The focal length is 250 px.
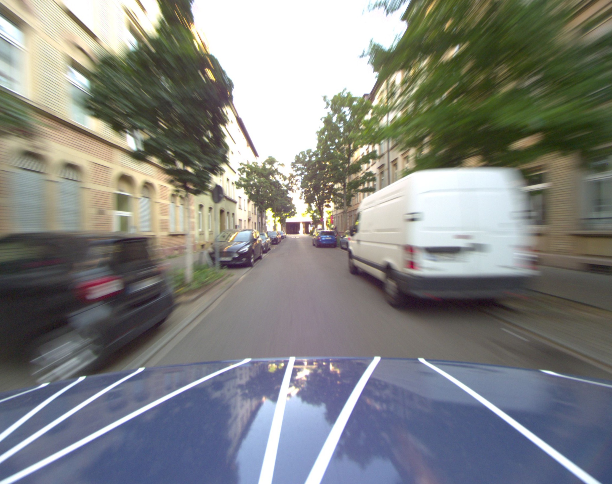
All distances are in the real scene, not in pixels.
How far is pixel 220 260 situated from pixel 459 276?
7.93 meters

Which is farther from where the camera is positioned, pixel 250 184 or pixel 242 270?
pixel 250 184

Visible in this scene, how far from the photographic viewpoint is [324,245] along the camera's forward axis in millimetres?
20759

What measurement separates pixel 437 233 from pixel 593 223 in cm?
732

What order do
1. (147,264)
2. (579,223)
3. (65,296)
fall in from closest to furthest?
1. (65,296)
2. (147,264)
3. (579,223)

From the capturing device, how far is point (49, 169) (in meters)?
6.35

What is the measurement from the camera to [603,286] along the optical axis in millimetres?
7016

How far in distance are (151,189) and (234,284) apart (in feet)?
23.7

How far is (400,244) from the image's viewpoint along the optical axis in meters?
4.30

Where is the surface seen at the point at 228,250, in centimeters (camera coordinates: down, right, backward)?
(33, -310, -978)

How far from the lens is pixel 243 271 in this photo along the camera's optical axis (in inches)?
401

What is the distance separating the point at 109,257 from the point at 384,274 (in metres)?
4.39

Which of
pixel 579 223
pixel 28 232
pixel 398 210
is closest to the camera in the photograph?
pixel 398 210

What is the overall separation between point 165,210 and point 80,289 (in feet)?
37.1

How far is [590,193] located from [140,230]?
15924 mm

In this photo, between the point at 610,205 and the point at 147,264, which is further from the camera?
the point at 610,205

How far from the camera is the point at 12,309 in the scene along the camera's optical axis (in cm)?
230

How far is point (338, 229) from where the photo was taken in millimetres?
48921

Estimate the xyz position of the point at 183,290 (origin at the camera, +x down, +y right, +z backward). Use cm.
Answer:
(127, -324, -650)

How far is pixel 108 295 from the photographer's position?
2.66m

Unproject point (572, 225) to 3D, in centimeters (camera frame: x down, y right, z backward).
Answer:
(-49, 792, -793)

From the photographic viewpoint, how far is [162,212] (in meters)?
12.2

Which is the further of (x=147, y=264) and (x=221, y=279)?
(x=221, y=279)
